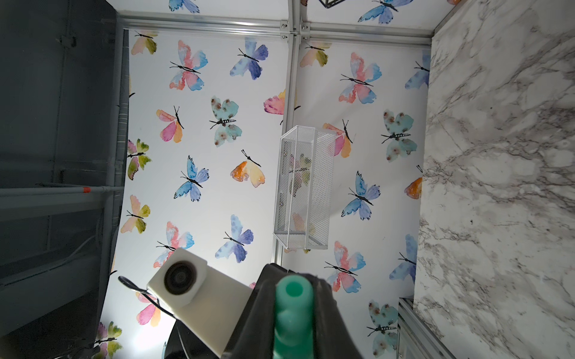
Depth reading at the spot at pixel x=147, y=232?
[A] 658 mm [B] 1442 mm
[A]
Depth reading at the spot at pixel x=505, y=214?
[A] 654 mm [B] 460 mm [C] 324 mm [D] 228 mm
[C]
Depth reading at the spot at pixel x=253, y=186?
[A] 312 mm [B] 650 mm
[B]
